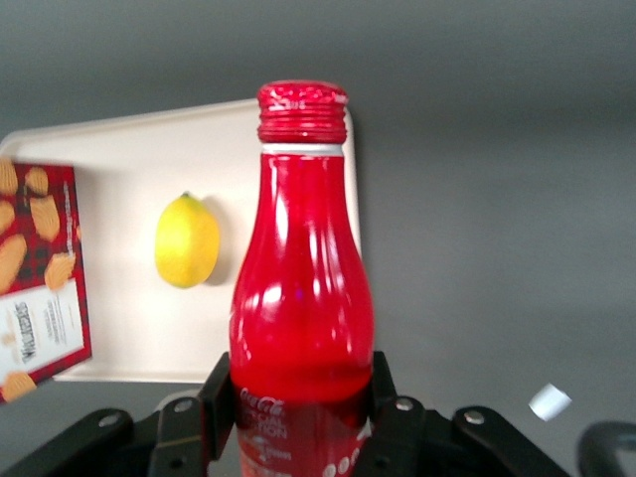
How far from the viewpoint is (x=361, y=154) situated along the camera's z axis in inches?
13.65

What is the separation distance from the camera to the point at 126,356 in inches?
16.05

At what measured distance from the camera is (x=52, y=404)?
17.22 inches

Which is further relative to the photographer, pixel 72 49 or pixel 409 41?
pixel 72 49

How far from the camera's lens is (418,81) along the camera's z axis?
33.2 centimetres

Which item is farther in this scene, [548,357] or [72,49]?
[72,49]

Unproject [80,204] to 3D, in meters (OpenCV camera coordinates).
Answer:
(-0.256, -0.037, 0.403)

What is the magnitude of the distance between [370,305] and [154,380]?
1.206ft

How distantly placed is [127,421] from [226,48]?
351 millimetres

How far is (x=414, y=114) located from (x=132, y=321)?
350 millimetres

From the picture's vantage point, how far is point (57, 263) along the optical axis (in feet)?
1.225

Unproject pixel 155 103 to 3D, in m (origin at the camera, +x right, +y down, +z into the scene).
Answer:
(-0.168, -0.136, 0.382)

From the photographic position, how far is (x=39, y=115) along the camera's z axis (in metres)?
0.411

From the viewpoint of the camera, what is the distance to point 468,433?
0.094 meters

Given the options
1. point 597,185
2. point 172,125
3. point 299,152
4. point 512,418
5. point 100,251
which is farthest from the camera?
point 100,251

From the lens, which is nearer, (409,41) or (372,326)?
(372,326)

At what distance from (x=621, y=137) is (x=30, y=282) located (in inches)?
20.58

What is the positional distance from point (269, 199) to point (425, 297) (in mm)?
269

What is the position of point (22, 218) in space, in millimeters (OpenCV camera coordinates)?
(-269, -19, 340)

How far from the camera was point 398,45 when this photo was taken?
13.10 inches

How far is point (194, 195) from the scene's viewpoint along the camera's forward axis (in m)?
0.377

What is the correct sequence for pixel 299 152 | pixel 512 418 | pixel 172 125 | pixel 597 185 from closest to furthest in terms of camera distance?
pixel 299 152
pixel 597 185
pixel 512 418
pixel 172 125

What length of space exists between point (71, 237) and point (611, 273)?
1.656 feet
